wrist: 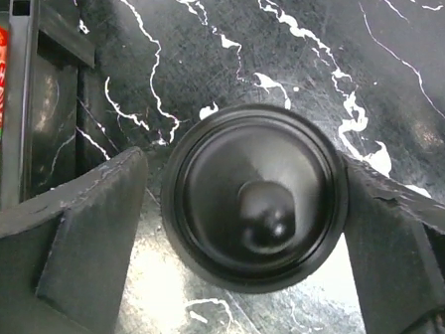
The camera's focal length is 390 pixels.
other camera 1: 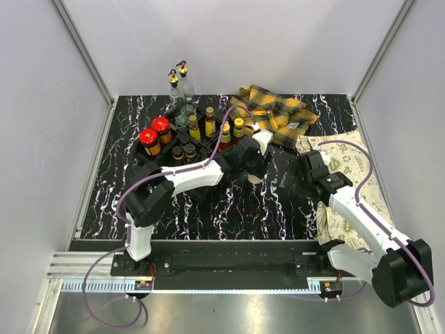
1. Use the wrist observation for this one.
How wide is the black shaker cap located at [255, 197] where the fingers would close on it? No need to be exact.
0.06 metres
